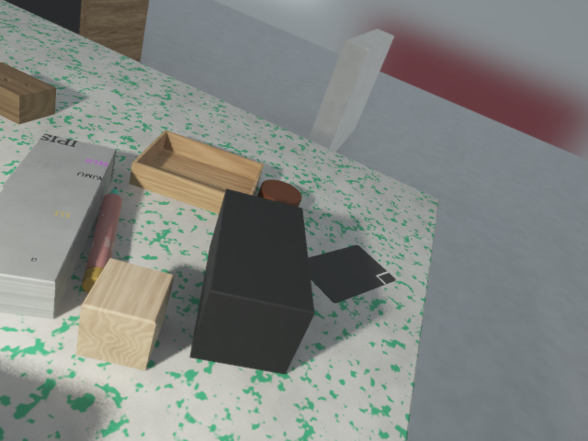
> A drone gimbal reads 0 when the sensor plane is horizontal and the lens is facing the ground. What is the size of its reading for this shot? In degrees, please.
59
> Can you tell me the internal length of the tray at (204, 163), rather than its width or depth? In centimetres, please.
10.4
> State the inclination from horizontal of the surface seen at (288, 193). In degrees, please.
0
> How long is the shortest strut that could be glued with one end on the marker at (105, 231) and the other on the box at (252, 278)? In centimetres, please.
6.1
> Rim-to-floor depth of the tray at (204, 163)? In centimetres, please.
2.0
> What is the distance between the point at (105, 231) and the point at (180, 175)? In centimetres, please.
13.4
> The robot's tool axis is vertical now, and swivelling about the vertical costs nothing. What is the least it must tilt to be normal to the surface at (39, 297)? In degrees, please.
90
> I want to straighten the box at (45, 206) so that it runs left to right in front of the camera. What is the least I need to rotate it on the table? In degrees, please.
83
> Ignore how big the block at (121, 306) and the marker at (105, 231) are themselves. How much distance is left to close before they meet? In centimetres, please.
0.8
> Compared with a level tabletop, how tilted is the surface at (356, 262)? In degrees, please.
0
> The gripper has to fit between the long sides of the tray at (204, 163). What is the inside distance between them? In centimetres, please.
8.0
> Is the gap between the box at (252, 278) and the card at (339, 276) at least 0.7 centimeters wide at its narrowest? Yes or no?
yes
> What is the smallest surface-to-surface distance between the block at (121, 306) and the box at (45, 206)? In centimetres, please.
2.2
